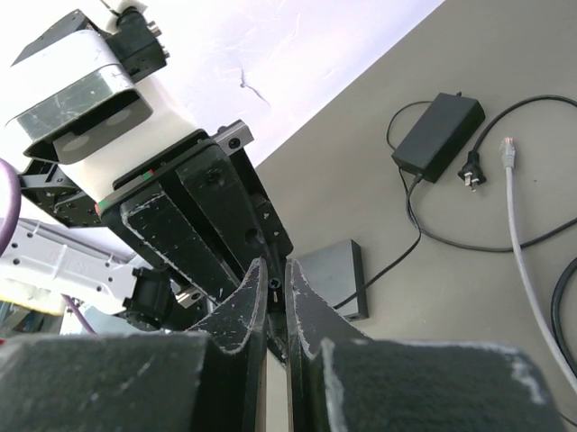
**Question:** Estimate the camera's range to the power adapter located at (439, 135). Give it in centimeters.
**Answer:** The power adapter located at (439, 135) sits about 42.8 centimeters away.

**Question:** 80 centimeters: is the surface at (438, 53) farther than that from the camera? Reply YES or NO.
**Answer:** NO.

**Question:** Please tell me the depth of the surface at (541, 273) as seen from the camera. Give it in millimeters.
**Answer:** About 329 millimeters.

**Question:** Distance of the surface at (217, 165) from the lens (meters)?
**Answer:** 0.151 meters, roughly.

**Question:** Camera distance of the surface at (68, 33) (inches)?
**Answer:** Roughly 4.4 inches from the viewpoint.

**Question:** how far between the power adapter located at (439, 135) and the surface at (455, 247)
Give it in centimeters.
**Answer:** Somewhere around 13.8 centimeters.

